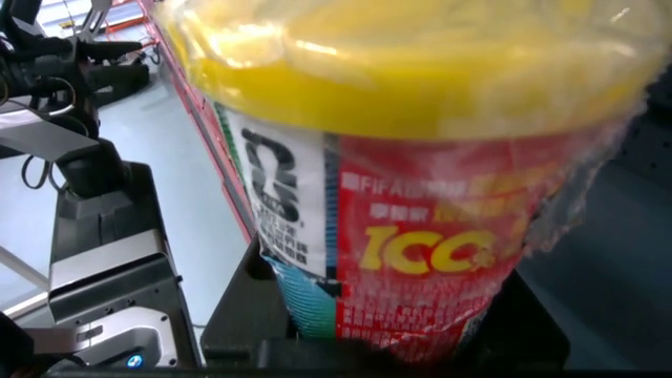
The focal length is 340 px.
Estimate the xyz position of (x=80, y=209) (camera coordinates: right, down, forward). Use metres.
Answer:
(-0.386, 0.032, 0.516)

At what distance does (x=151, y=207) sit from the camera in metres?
0.523

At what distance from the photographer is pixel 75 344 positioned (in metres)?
0.363

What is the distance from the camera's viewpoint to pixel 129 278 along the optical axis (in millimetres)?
426

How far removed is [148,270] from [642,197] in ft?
1.716

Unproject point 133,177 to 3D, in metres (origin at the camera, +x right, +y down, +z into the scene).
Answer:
(-0.339, -0.017, 0.576)

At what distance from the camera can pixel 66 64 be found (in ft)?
1.380

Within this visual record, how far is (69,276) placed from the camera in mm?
424

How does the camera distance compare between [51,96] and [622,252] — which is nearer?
[622,252]

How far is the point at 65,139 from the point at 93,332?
247mm

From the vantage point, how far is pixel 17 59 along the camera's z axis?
0.400m

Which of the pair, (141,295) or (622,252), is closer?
(622,252)

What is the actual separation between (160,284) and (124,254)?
6.6 cm

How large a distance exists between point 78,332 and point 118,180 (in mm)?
247

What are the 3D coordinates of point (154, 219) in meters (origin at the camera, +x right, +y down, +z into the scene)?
(-0.265, 0.047, 0.503)

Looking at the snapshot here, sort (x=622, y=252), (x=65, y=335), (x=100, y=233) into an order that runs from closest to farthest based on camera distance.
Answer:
(x=622, y=252)
(x=65, y=335)
(x=100, y=233)

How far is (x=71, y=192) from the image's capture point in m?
0.524

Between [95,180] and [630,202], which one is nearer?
[630,202]

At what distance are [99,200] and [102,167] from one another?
54mm

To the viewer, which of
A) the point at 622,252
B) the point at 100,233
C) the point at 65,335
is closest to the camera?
the point at 622,252

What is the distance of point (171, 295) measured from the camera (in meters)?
0.419

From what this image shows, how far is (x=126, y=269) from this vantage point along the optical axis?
17.02 inches

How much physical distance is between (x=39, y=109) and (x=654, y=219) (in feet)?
2.136
